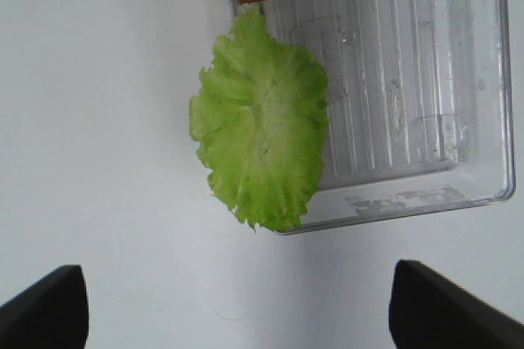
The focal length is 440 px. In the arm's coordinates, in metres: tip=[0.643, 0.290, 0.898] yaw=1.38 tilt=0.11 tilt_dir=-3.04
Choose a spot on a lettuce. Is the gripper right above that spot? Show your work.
Lettuce: pixel (259, 122)
Where the gripper would land: (241, 196)
Offset right in the image ≈ 0.008 m
Offset up in the image ≈ 0.032 m
Image right, in the arm's axes = (cos(yaw), sin(yaw)) = (cos(1.38), sin(1.38)) = (0.190, 0.982)
Image up, in the arm's axes = (-sin(yaw), cos(yaw)) = (-0.982, 0.190)
Move = offset right * image right + offset up * image up = 0.008 * (0.190, 0.982) + 0.032 * (-0.982, 0.190) = (-0.030, 0.014) m
Target = tip + move = (0.643, 0.290) + (-0.030, 0.014) = (0.613, 0.304) m
Length of the move = sqrt((-0.030)^2 + 0.014^2) = 0.033 m
Lined up (within 0.02 m)? 0.033 >= 0.02, so no
